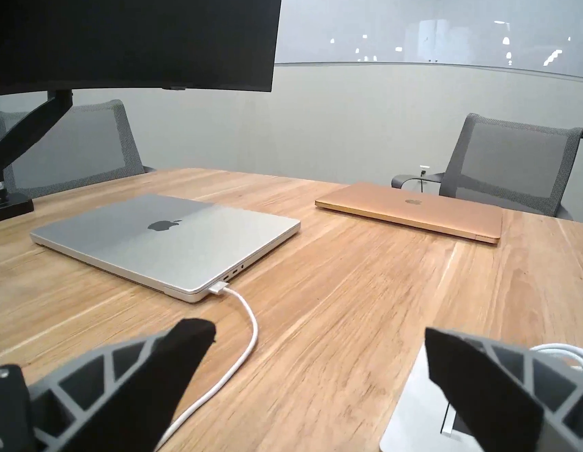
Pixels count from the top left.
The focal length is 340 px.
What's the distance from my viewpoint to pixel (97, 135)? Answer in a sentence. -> Pixel (97, 135) has a depth from the camera of 1.12 meters.
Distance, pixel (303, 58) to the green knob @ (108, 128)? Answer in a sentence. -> I'd need a view that shows the green knob, and this one doesn't.
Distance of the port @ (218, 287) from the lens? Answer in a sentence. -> Measured from the camera, the port @ (218, 287) is 0.31 meters away.
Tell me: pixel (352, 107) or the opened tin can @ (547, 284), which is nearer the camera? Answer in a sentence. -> I'd need a view that shows the opened tin can, and this one doesn't.
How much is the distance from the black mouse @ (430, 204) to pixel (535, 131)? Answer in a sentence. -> I can't answer that: there isn't a black mouse in the photo.
